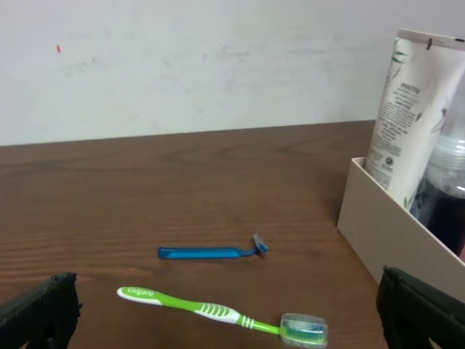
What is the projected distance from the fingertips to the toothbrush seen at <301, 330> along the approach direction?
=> 0.098 m
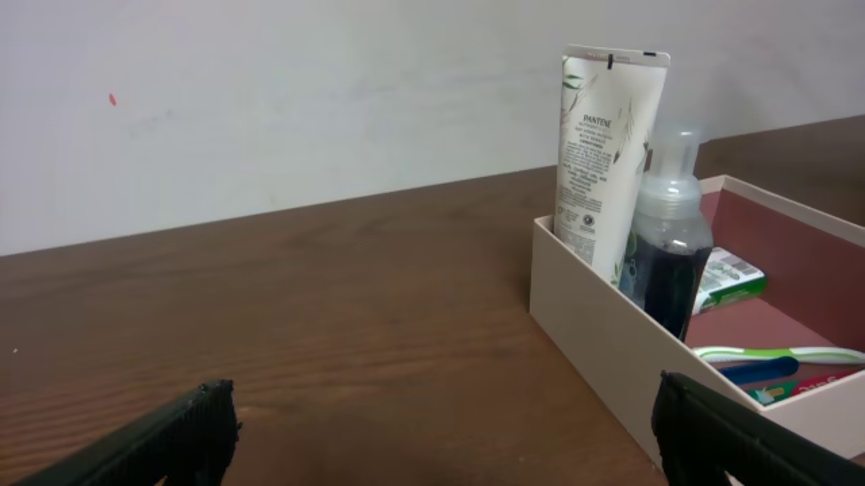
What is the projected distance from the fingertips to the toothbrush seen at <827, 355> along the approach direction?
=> 0.166 m
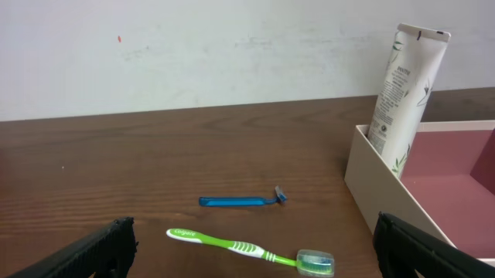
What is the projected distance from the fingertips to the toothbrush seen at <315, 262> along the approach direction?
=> 0.098 m
